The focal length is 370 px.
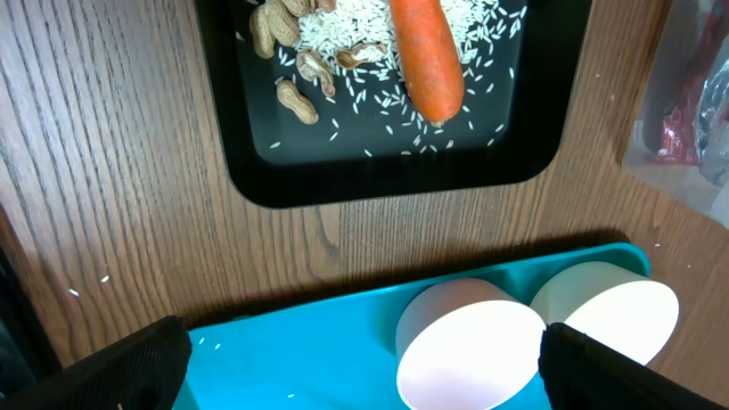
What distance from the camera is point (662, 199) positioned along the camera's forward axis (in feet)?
1.01

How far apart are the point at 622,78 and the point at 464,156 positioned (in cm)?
12.3

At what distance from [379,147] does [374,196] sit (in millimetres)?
41

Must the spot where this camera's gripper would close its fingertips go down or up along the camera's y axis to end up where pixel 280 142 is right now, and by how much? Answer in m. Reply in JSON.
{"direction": "up", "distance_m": 0.071}

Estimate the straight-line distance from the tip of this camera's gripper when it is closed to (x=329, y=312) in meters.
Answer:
0.20

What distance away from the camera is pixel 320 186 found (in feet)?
0.72

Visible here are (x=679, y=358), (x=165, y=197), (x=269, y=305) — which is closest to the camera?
(x=165, y=197)

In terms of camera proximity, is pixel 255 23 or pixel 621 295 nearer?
pixel 255 23

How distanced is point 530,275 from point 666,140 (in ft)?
0.45

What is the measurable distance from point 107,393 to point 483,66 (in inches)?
9.03

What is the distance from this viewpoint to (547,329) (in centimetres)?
9.4

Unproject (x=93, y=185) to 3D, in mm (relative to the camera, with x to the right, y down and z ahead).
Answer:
(-158, -12, 213)

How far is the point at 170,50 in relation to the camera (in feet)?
0.63

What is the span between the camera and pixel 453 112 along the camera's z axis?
206mm

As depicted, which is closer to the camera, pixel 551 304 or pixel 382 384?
pixel 551 304

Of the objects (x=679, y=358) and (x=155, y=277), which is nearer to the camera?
(x=155, y=277)

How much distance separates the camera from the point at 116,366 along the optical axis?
0.225ft

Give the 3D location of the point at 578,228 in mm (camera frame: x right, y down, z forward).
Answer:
(174, 18, 302)

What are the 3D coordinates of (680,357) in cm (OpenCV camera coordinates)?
(36.3, 17.4, 42.2)

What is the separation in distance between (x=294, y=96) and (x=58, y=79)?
119mm

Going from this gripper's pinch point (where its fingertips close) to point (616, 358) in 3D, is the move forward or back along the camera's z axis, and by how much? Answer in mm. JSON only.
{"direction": "back", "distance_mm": 23}

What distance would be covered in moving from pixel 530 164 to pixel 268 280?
0.19 m

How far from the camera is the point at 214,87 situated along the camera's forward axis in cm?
16.6

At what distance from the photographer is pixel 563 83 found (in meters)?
0.20

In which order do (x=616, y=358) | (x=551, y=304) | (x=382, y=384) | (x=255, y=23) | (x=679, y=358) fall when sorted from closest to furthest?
(x=616, y=358)
(x=255, y=23)
(x=551, y=304)
(x=382, y=384)
(x=679, y=358)

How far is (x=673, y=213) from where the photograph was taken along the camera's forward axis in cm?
31.7

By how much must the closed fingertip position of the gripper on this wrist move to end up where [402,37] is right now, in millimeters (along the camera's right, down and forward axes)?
(20, -121, 94)
